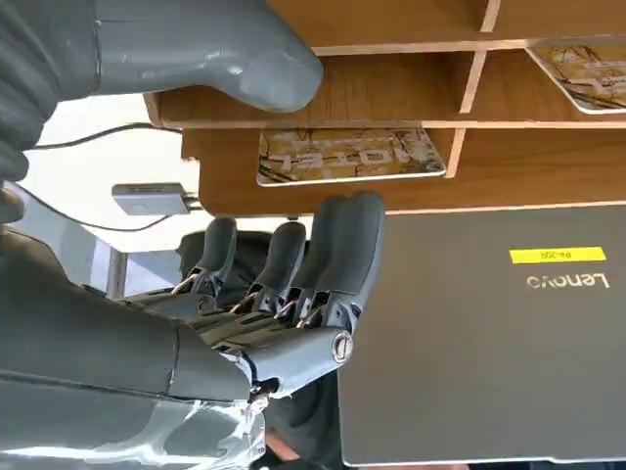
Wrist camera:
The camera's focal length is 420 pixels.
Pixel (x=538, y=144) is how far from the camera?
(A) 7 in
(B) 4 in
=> (A)
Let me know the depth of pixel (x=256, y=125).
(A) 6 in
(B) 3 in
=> (A)
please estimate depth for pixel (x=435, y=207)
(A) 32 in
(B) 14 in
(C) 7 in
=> (C)
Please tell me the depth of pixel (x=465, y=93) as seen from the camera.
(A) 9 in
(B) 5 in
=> (B)
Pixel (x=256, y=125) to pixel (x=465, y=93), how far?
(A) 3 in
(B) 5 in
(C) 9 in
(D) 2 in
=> (A)
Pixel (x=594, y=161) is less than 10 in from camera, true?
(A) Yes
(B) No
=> (A)
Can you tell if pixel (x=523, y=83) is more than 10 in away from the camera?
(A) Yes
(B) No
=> (B)
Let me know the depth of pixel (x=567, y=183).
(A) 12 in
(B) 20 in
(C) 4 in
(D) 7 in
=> (D)
